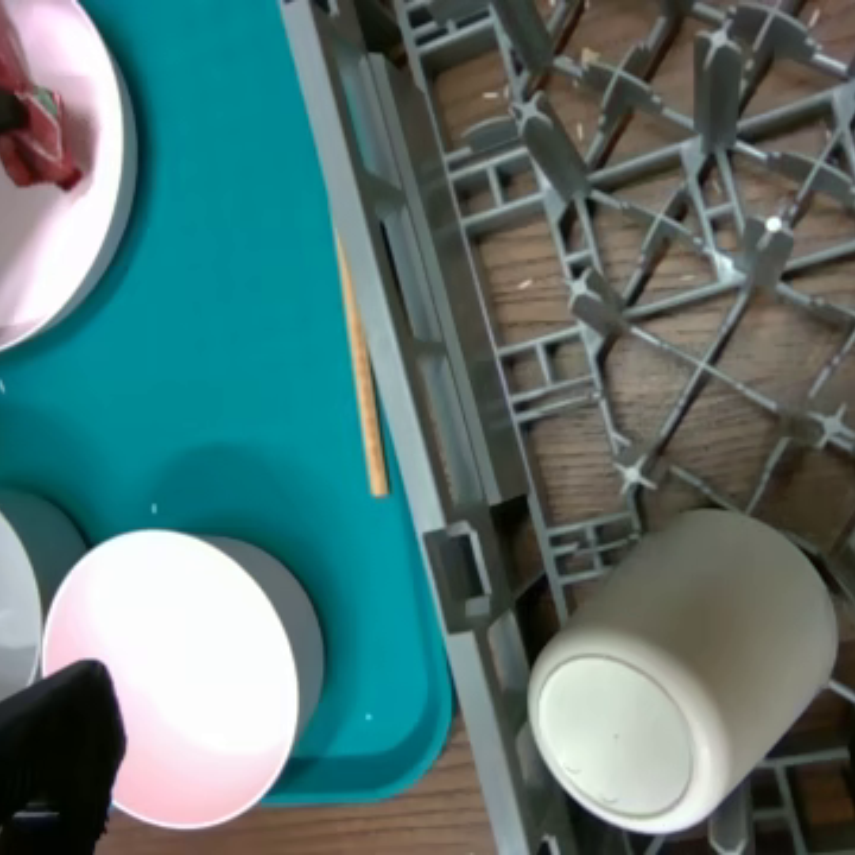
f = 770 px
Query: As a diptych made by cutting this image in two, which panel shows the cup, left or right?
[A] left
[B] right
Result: [B]
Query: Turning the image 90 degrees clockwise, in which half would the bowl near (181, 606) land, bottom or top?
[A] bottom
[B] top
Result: [B]
